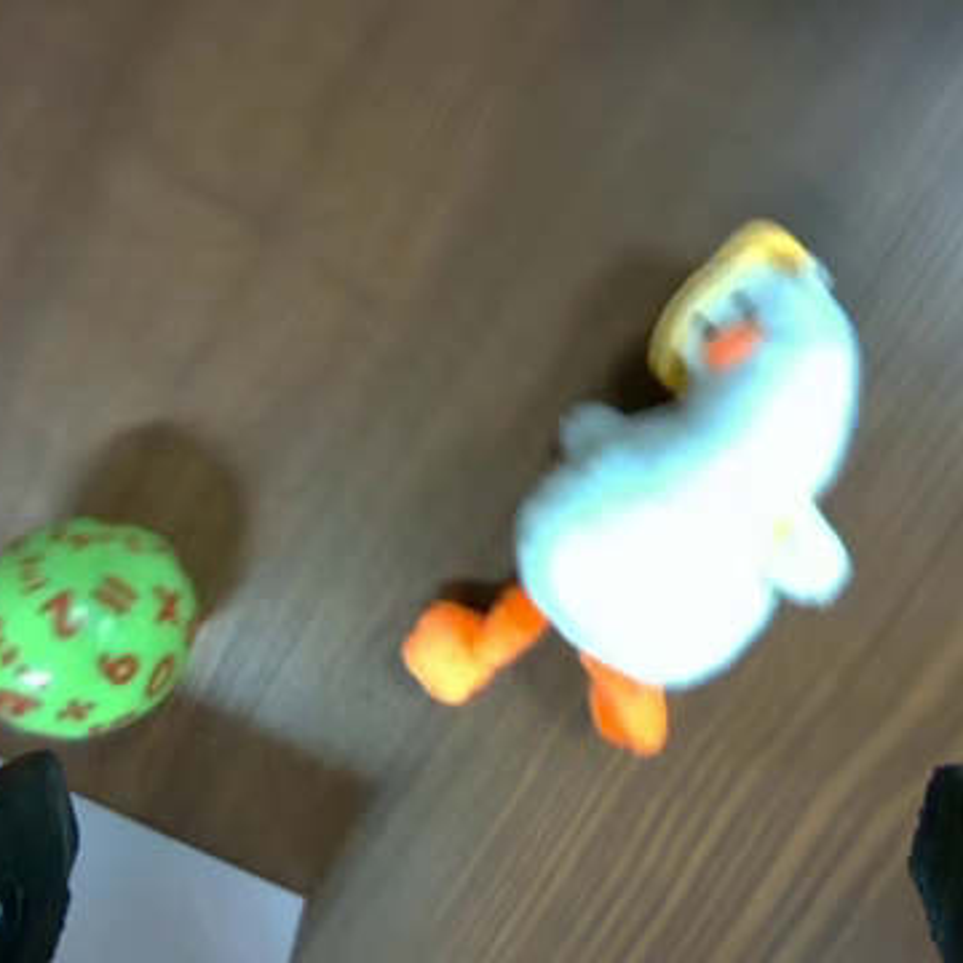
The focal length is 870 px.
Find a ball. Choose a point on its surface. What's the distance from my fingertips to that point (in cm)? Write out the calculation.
Where the fingertips would meet: pixel (506, 797), depth ≈ 9.5 cm
Ball: pixel (78, 603), depth ≈ 24.0 cm
Forward = object depth - fingertip depth = 24.0 - 9.5 = 14.5 cm
Right of the fingertips ≈ -11.9 cm
Down from the fingertips ≈ 0.0 cm
Straight-line distance = sqrt(forward^2 + right^2 + down^2) = sqrt(14.5^2 + (-11.9)^2 + 0.0^2) = 18.8 cm
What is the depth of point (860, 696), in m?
0.32
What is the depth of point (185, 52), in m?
0.26
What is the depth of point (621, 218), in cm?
27.8
